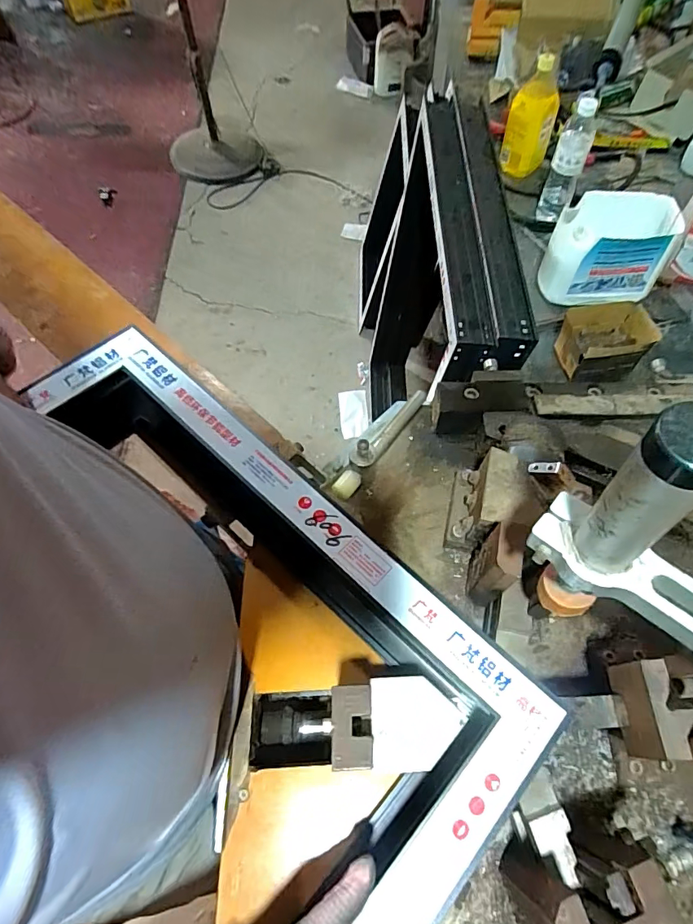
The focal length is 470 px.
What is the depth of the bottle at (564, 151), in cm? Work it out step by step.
Opposite edges: (592, 92), (548, 222)
True size ≈ 26.8 cm
Size in pixels = sqrt((592 - 548)^2 + (222 - 92)^2) = 137 px
Distance from the camera = focal length * true size / size in pixels = 470 * 26.8 / 137 = 91.9 cm
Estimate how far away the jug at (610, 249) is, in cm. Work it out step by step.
Opposite edges: (545, 249), (679, 249)
True size ≈ 24.1 cm
Size in pixels = 679 - 545 = 134 px
Distance from the camera = focal length * true size / size in pixels = 470 * 24.1 / 134 = 84.5 cm
